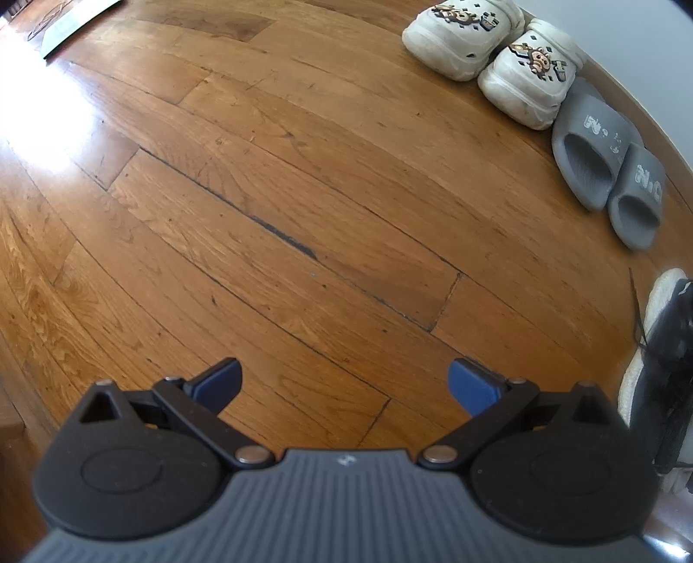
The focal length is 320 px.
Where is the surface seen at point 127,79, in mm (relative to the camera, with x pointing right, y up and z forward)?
(-310, 288, 303)

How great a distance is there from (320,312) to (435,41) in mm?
311

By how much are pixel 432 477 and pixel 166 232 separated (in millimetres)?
301

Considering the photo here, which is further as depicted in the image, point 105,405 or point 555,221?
point 555,221

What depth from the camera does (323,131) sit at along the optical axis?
29.8 cm

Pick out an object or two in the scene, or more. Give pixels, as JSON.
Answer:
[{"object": "black sneaker", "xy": [663, 377]}]

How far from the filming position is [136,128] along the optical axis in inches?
11.38

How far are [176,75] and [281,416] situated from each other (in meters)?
0.417

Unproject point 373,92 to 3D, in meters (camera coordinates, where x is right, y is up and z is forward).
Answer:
(0.029, 0.213, 0.312)

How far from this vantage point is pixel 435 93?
318 mm

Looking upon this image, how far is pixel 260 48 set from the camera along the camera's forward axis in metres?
0.318

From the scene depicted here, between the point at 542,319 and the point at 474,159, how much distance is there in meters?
0.181

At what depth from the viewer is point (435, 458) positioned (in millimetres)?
59

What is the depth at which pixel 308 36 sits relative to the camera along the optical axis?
0.325 meters

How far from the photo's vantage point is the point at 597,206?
0.292m

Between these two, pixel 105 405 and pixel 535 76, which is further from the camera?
pixel 535 76

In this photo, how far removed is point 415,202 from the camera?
0.291m
